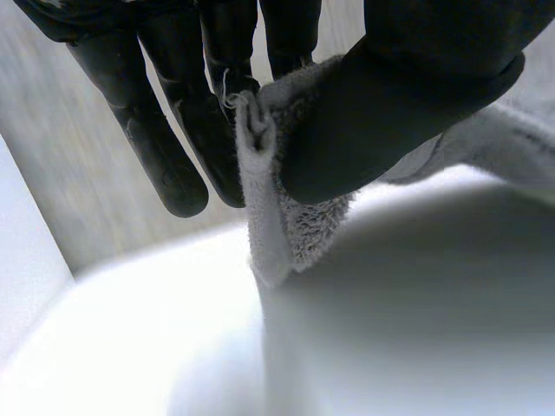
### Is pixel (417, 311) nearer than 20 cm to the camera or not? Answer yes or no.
No.

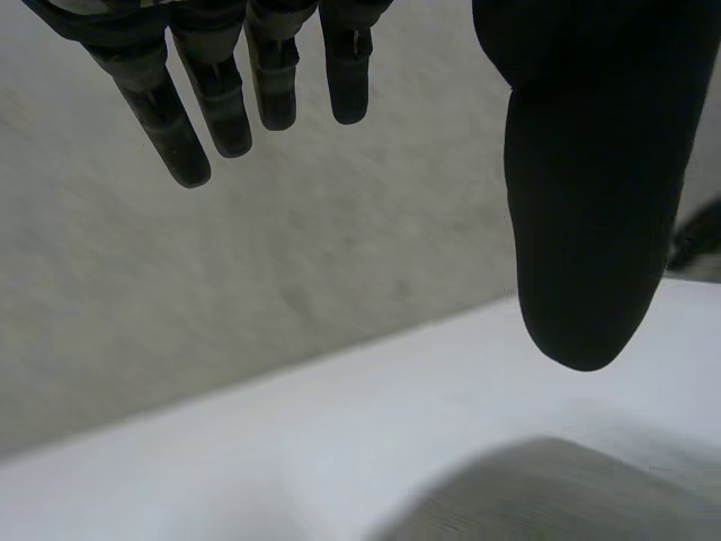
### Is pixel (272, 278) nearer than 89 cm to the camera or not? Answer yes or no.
Yes.

